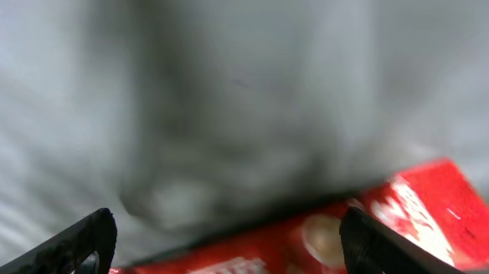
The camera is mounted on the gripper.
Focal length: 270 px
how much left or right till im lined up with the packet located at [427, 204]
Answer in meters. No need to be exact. 0.06m to the right, roughly.
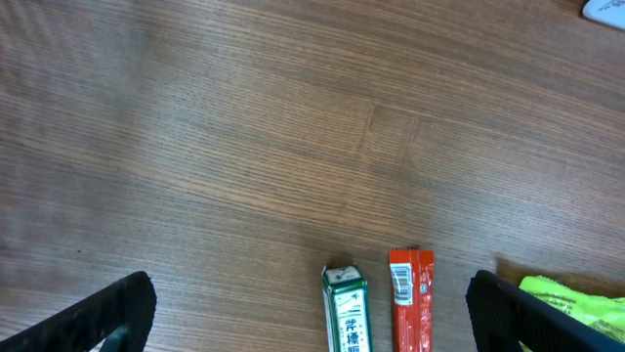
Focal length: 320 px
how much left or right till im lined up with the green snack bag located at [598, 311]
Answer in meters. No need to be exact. 0.24m to the right, roughly.
